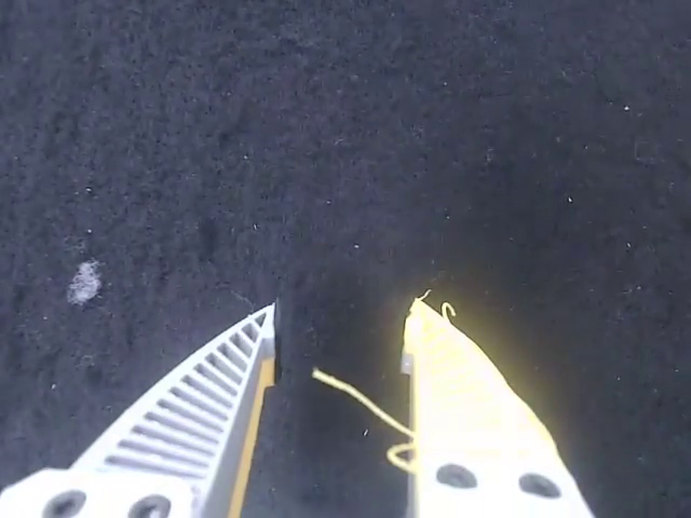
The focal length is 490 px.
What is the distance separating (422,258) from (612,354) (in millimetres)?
74

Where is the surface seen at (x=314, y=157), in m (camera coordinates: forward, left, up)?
(0.172, 0.006, 0.033)

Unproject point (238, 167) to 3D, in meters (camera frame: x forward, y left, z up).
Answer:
(0.168, 0.032, 0.029)

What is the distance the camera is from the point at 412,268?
0.168 m

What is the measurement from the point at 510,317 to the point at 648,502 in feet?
0.246

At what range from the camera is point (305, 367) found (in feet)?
0.517

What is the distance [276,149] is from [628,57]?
0.480 feet

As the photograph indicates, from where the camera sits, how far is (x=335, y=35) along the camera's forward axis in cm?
18.3

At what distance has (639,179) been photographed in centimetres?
18.5

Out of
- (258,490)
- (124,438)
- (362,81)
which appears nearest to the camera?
(124,438)

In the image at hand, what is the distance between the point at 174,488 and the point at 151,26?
0.159 meters

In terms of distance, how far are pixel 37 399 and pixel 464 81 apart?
17.9cm

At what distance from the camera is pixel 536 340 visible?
0.168 m

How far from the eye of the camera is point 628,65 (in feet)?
0.642

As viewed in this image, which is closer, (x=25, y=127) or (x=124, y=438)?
(x=124, y=438)

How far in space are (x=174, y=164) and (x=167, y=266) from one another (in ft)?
0.114

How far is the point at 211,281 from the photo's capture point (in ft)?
0.523

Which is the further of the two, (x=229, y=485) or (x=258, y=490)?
(x=258, y=490)

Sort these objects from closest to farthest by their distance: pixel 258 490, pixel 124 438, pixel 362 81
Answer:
pixel 124 438
pixel 258 490
pixel 362 81

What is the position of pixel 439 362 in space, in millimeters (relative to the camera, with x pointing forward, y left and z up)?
(110, -24, -25)

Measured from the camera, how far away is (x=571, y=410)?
0.165 m

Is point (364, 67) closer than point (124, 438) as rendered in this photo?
No

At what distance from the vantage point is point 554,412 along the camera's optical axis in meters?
0.164
